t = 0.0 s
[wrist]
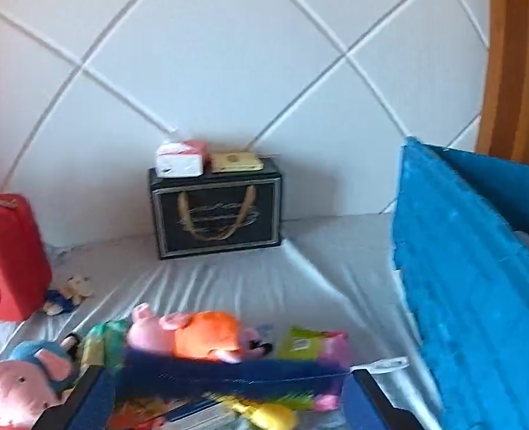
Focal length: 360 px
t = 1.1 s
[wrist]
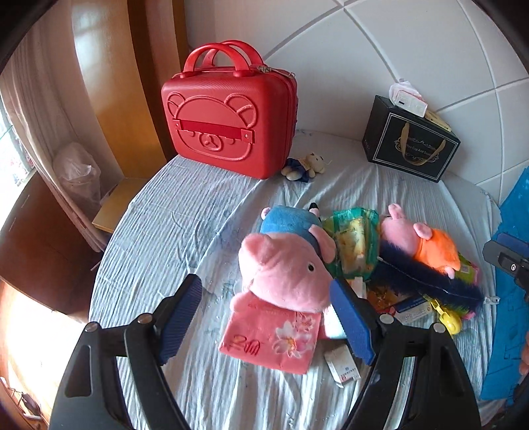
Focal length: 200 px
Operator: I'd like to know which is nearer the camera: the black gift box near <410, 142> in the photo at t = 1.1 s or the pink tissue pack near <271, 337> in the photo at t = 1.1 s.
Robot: the pink tissue pack
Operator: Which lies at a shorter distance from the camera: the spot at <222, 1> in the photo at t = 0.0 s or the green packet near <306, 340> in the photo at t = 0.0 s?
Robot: the green packet near <306, 340> in the photo at t = 0.0 s
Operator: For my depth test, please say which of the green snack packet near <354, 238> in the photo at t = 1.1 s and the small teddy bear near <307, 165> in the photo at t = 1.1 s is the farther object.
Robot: the small teddy bear
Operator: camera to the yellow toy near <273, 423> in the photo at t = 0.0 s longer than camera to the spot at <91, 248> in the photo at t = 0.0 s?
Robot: no
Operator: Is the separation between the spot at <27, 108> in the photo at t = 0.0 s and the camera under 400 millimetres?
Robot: no
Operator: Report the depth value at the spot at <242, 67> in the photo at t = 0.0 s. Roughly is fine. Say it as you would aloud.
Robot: seven hundred fifty-one millimetres
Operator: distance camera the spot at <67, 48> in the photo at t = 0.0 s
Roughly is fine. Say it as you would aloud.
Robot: six hundred twenty-eight millimetres
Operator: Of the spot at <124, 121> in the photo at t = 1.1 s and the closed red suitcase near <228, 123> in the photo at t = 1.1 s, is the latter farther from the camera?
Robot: no
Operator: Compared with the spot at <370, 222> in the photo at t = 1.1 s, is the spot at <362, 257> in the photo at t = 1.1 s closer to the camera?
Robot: yes
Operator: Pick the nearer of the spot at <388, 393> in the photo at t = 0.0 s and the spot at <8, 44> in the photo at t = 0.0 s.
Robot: the spot at <388, 393> in the photo at t = 0.0 s
